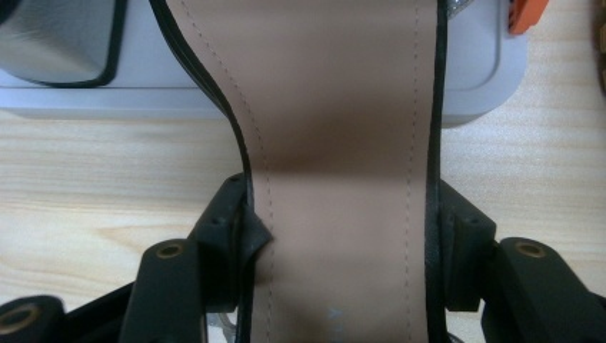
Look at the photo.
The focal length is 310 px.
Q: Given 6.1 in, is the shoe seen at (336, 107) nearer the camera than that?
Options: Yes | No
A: Yes
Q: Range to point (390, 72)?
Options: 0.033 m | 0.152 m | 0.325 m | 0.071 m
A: 0.071 m
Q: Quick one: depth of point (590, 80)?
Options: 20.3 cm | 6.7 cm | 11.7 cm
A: 11.7 cm
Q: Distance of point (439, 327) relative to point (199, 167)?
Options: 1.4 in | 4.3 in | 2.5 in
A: 4.3 in
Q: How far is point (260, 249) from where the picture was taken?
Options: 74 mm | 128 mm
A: 74 mm
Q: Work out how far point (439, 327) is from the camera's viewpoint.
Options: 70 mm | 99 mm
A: 70 mm
